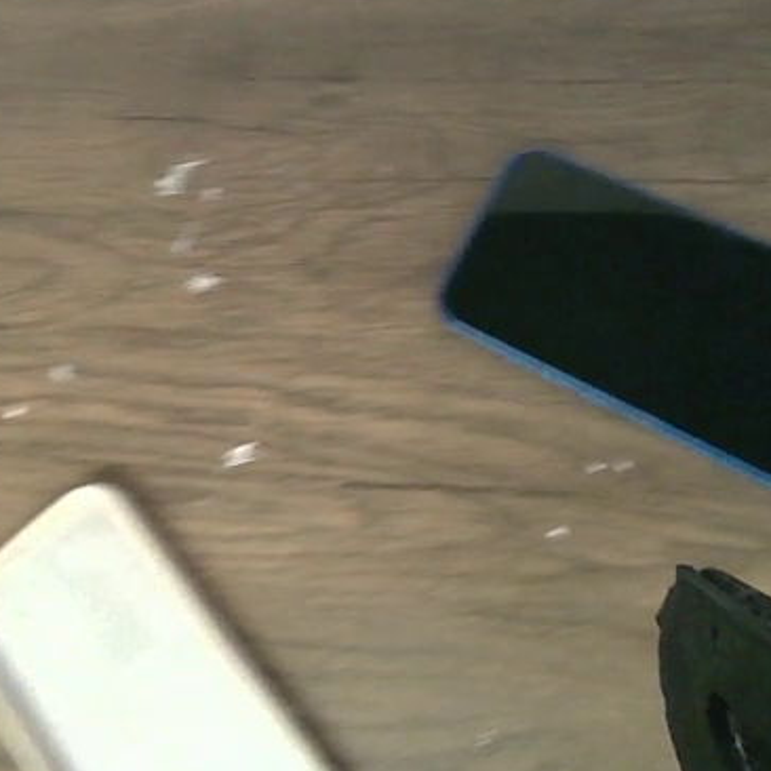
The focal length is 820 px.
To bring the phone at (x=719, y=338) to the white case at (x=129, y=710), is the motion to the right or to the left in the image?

Left.

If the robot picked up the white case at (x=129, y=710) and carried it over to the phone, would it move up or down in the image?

Up.

